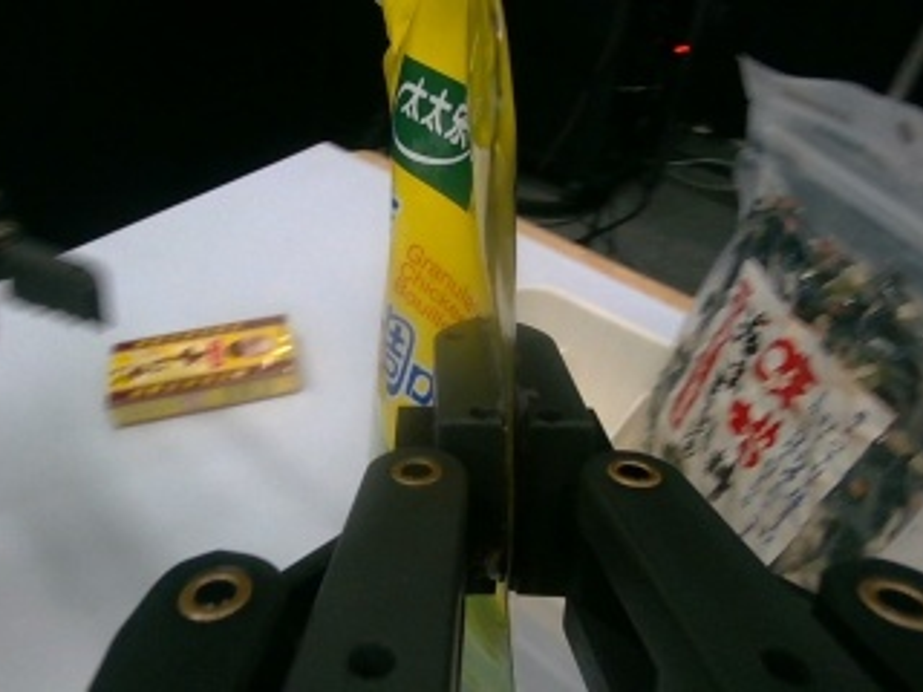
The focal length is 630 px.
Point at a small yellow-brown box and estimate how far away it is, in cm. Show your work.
Position in the image: (206, 364)
Edge pixels: (107, 388), (297, 350)
Apparent size = sqrt((297 - 107)**2 + (388 - 350)**2) = 194 px
Actual size ~ 12.3 cm
Distance = focal length * actual size / apparent size = 630 * 12.3 / 194 = 39.9 cm
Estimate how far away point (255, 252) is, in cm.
55.6
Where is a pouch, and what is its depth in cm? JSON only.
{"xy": [442, 188], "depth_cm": 10.5}
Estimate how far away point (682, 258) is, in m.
1.623
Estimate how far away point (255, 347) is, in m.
0.431
